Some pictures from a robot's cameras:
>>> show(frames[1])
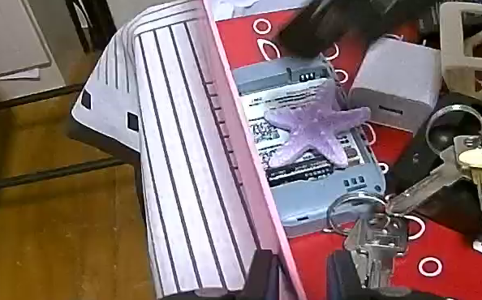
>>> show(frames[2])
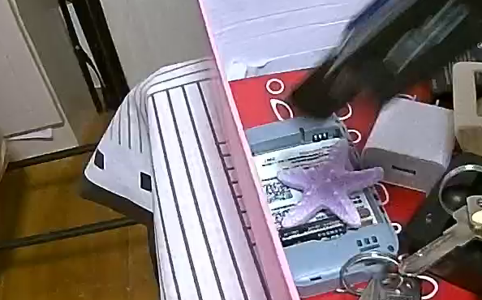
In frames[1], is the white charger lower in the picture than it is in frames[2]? no
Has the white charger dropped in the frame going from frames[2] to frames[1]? no
